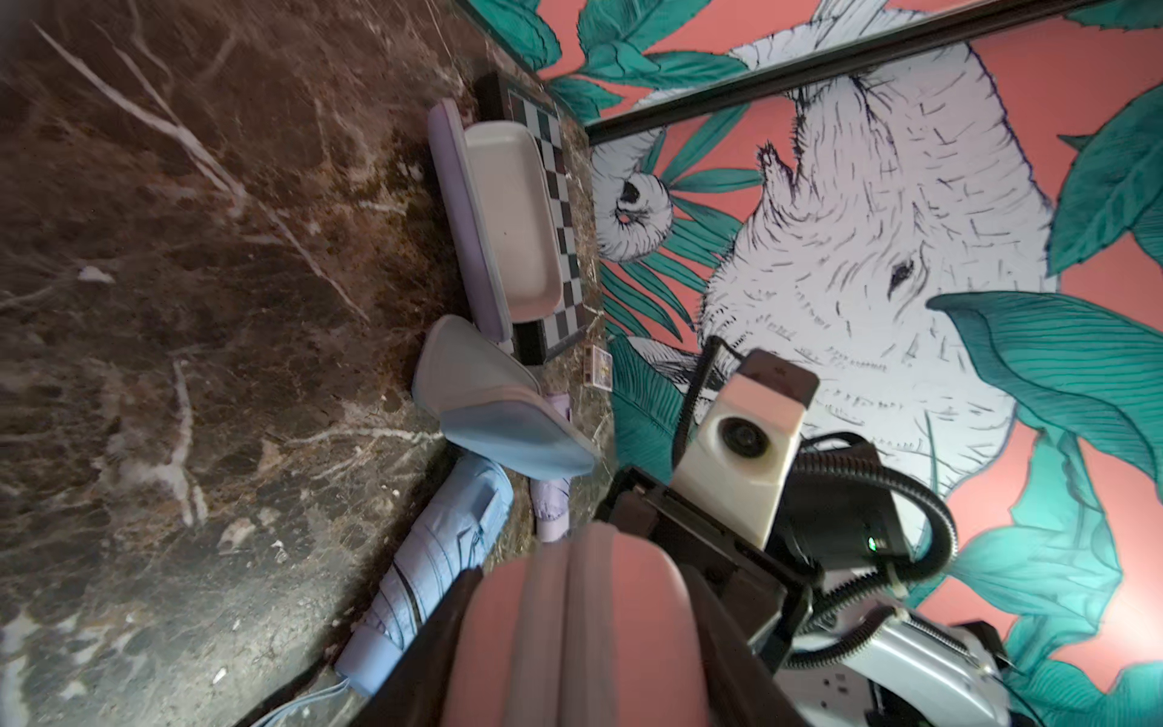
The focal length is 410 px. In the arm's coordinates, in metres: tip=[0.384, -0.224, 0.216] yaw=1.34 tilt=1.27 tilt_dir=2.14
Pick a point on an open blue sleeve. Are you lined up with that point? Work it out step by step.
Open blue sleeve: pixel (498, 401)
Spot straight below the gripper: (145, 539)
Error right in the image ≈ 0.128 m
Error up in the image ≈ 0.070 m
Image right, in the arm's axes = (cos(yaw), sin(yaw)) = (cos(1.34), sin(1.34)) = (0.229, 0.973)
Image up, in the arm's axes = (-sin(yaw), cos(yaw)) = (-0.973, 0.229)
Move = error right × image right + error up × image up = 0.128 × (0.229, 0.973) + 0.070 × (-0.973, 0.229) = (-0.039, 0.141) m
Goal = tip + move = (0.384, -0.224) + (-0.039, 0.141) = (0.345, -0.083) m
Distance to move = √((-0.039)² + 0.141²) = 0.146 m
Lined up (within 0.02 m)? 0.146 ≥ 0.02, so no
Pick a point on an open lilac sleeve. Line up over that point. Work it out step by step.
Open lilac sleeve: pixel (471, 210)
Spot straight below the gripper: (145, 539)
Error right in the image ≈ 0.114 m
Error up in the image ≈ 0.205 m
Image right, in the arm's axes = (cos(yaw), sin(yaw)) = (cos(1.34), sin(1.34)) = (0.229, 0.973)
Image up, in the arm's axes = (-sin(yaw), cos(yaw)) = (-0.973, 0.229)
Move = error right × image right + error up × image up = 0.114 × (0.229, 0.973) + 0.205 × (-0.973, 0.229) = (-0.173, 0.158) m
Goal = tip + move = (0.384, -0.224) + (-0.173, 0.158) = (0.211, -0.066) m
Distance to move = √((-0.173)² + 0.158²) = 0.234 m
Lined up before moving (within 0.02 m)? 0.234 ≥ 0.02, so no
